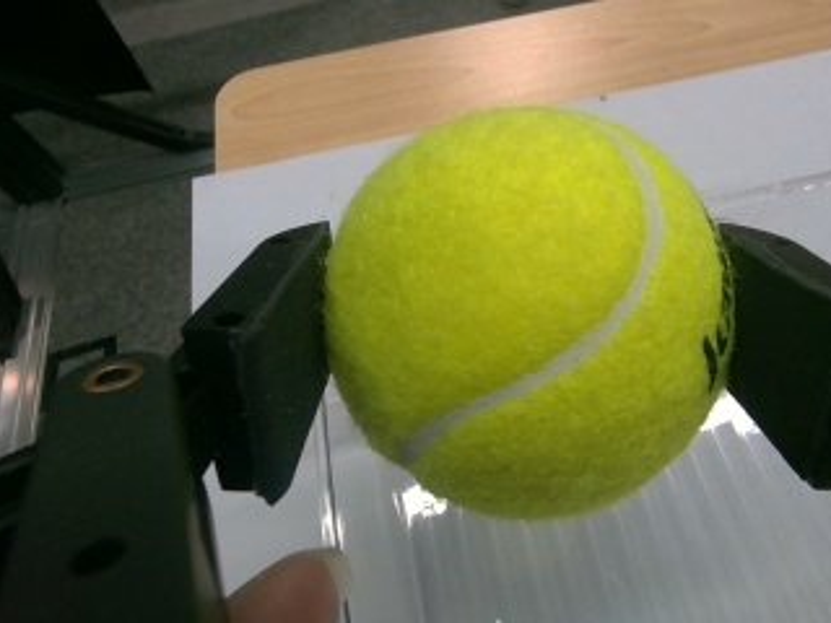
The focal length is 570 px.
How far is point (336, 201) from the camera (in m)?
0.262
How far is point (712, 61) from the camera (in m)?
0.321
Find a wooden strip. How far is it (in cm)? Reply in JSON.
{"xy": [357, 97], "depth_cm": 32.5}
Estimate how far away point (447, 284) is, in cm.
8.2
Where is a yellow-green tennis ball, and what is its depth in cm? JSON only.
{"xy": [528, 315], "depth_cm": 7.8}
